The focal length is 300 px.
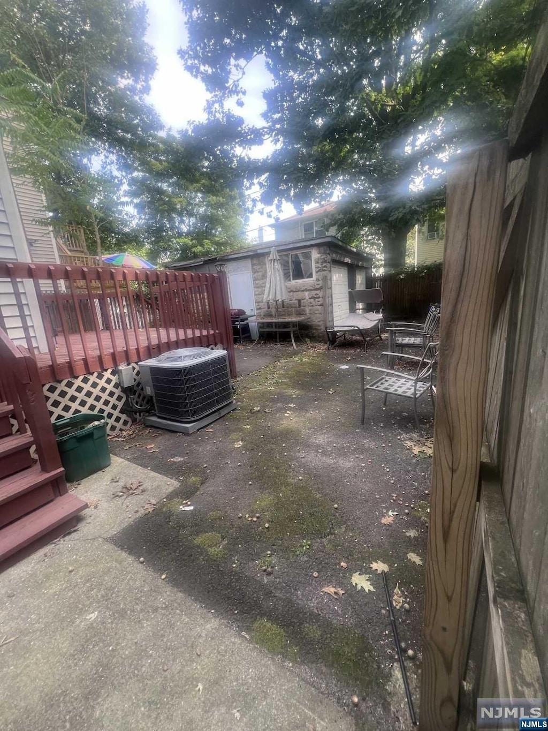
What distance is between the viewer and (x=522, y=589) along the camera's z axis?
0.67 m

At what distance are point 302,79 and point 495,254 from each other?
41.3 feet

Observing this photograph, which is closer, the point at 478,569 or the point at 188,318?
the point at 478,569

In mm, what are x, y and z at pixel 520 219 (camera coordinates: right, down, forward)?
(663, -390, 796)

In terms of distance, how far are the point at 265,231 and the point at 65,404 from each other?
101 feet

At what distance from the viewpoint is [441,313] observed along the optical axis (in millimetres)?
748

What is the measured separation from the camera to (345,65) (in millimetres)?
8438

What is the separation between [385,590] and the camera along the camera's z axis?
5.31 feet

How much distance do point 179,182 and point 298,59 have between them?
23.8 ft

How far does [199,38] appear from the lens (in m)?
9.87

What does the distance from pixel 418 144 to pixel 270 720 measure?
40.3ft

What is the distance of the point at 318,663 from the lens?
4.32ft

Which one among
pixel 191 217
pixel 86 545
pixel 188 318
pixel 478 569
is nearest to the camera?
pixel 478 569

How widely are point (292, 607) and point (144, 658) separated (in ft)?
2.38

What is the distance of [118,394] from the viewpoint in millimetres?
3900

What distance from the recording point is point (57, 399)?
332cm

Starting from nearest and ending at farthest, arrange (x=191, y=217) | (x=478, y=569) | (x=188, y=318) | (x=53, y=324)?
(x=478, y=569), (x=188, y=318), (x=53, y=324), (x=191, y=217)

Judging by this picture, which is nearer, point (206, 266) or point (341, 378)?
point (341, 378)

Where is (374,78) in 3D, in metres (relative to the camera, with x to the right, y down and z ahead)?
(2.75, -7.82, 8.09)

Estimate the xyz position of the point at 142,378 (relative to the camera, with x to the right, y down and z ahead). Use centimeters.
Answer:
(-172, 17, 387)

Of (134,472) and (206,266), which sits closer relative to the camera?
(134,472)

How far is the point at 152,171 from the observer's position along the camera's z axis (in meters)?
14.9

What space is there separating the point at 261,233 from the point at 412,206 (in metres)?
25.7
